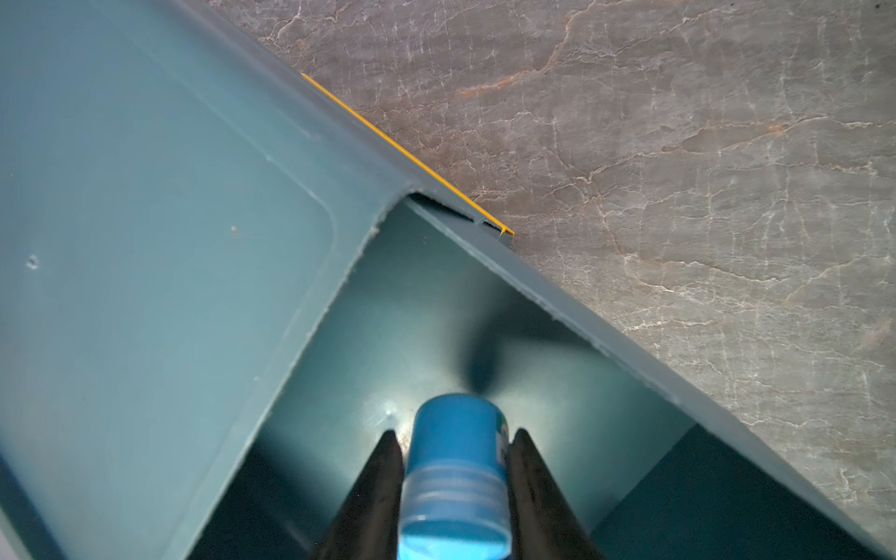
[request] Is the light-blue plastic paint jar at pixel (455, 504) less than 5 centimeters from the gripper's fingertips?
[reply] yes
